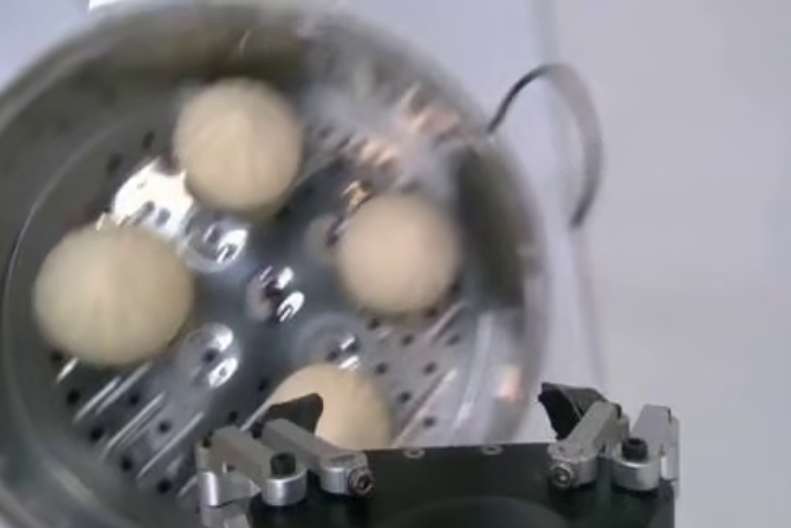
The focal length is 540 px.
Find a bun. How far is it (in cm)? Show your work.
Location: (400, 251)
Edge pixels: (347, 224), (449, 289)
Apparent size = sqrt((449 - 347)^2 + (289 - 224)^2) = 121 px
Physical size ≈ 7.1 cm
Depth = focal length * physical size / apparent size = 540 * 7.1 / 121 = 31.7 cm
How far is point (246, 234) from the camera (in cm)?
33.4
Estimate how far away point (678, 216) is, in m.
0.621
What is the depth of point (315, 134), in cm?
36.2
